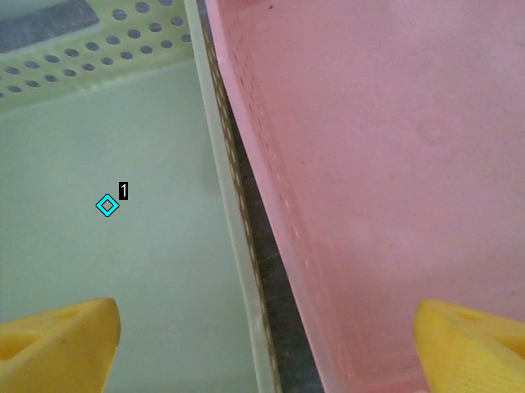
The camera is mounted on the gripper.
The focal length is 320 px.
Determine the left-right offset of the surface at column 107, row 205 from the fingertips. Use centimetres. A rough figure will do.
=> 11 centimetres left.
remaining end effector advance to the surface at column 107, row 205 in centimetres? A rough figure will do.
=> 13 centimetres.
